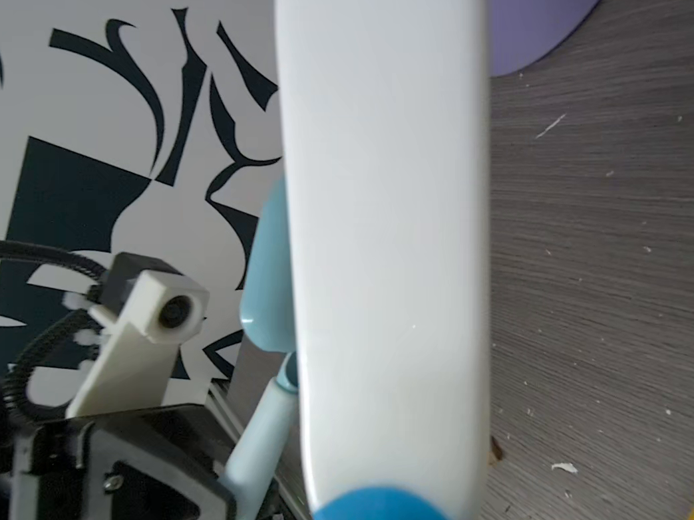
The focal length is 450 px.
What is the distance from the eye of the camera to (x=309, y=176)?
0.07 meters

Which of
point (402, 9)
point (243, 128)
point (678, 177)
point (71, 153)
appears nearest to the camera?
point (402, 9)

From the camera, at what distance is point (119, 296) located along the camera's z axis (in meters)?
0.24

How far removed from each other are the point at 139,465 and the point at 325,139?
0.20 metres

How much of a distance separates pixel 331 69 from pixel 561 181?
26.7cm

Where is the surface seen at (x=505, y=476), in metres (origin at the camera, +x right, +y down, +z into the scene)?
(0.104, 0.133, 0.273)

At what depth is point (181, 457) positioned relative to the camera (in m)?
0.21

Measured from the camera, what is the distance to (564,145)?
0.968ft

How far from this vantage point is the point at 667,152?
0.24 meters

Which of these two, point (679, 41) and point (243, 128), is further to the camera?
point (243, 128)

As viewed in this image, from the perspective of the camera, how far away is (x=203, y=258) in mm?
676

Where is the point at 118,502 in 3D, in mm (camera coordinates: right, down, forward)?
(-105, 106, 211)

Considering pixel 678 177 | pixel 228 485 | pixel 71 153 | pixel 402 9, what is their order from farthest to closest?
pixel 71 153, pixel 678 177, pixel 228 485, pixel 402 9

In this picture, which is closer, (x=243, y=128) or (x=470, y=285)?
(x=470, y=285)

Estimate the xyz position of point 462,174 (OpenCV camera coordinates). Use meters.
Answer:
(0.017, -0.011, 0.064)

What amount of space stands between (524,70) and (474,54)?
31.8 centimetres

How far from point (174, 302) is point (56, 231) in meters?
0.44

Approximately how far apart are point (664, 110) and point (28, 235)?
65.1 cm

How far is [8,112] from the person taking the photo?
1.839 feet

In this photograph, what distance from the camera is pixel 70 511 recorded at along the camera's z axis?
0.22m

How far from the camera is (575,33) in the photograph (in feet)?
1.01

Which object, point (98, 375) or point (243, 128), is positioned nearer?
point (98, 375)

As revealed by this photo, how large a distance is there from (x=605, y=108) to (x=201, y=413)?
30.2 cm
